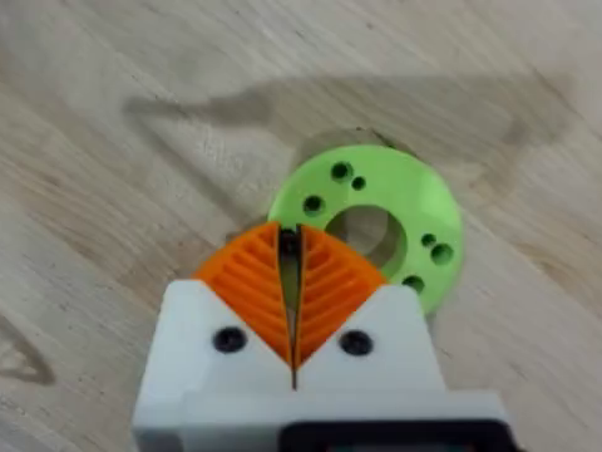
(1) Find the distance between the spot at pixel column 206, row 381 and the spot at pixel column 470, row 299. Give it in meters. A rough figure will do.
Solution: They're about 0.17 m apart.
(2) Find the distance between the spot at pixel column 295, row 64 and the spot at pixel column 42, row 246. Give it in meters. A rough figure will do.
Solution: They're about 0.15 m apart.
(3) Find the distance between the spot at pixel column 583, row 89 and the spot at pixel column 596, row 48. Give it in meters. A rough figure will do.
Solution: They're about 0.02 m apart.
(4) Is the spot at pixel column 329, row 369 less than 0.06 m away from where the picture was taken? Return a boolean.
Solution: False
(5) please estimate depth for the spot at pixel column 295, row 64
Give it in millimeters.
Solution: Estimated at 210 mm.
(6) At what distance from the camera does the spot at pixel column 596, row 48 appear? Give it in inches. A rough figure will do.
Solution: The depth is 8 in.
